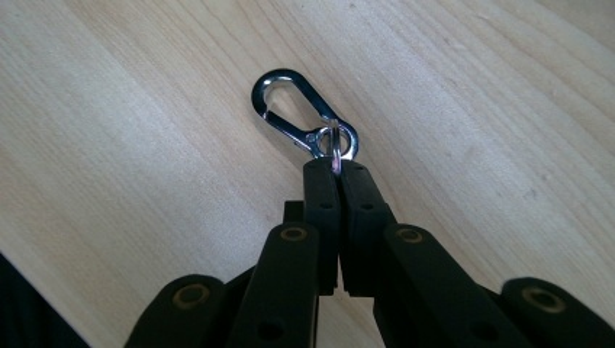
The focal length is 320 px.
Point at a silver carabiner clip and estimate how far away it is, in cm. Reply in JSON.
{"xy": [306, 138], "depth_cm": 11.2}
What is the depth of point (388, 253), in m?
0.070
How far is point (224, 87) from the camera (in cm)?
12.7
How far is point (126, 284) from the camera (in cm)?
13.1
